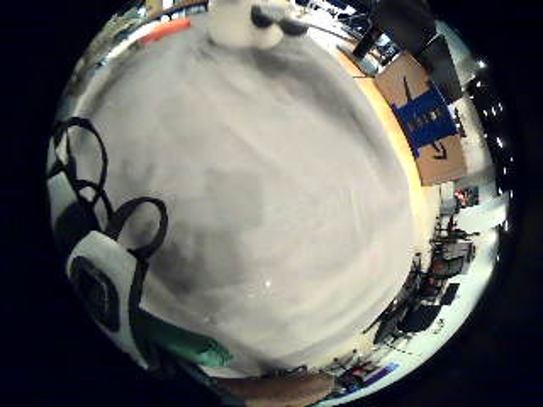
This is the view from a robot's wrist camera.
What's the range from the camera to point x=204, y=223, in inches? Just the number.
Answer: 3.1
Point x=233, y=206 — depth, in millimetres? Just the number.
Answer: 86
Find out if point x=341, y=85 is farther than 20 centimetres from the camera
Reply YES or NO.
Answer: NO
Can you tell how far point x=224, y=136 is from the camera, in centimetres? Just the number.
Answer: 9.3
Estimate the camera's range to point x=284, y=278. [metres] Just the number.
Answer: 0.084
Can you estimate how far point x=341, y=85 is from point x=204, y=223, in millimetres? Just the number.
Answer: 195
